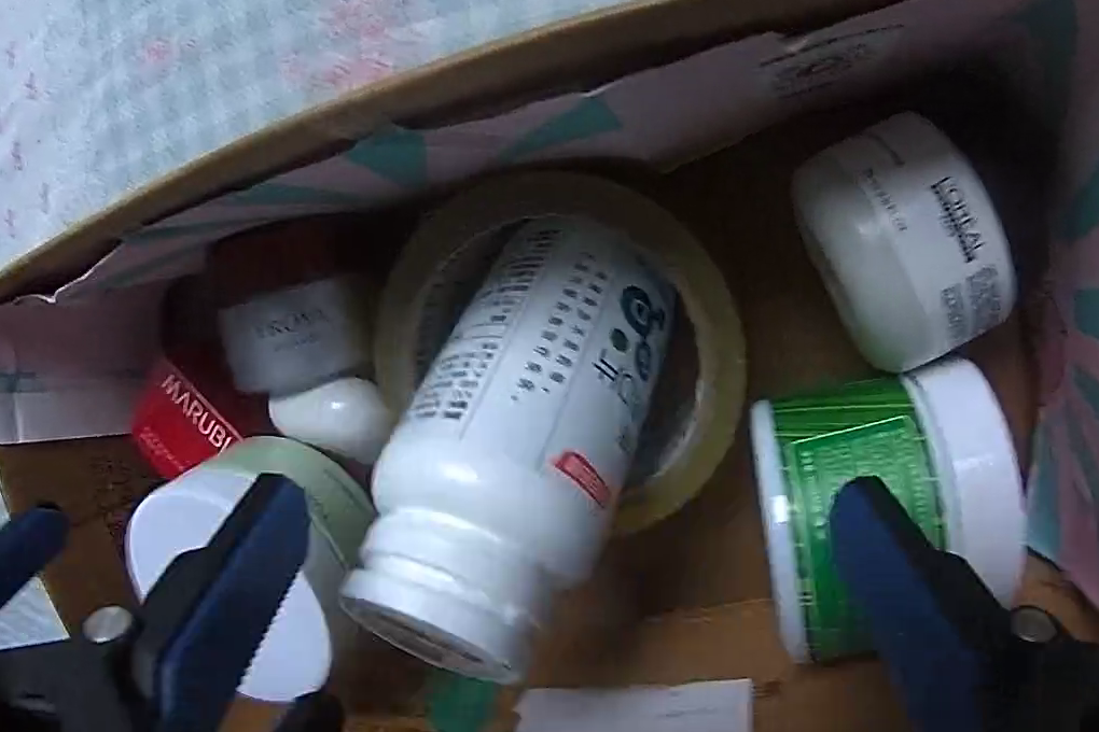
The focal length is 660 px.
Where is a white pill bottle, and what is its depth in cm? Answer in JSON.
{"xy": [499, 476], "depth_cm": 11.7}
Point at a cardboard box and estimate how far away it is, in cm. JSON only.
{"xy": [672, 607], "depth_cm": 18.6}
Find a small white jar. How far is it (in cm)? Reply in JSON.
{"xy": [906, 242], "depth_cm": 11.5}
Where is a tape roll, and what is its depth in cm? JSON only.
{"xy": [445, 257], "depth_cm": 15.6}
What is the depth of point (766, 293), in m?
0.171
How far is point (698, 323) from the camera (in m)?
0.146
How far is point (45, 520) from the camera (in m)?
0.137
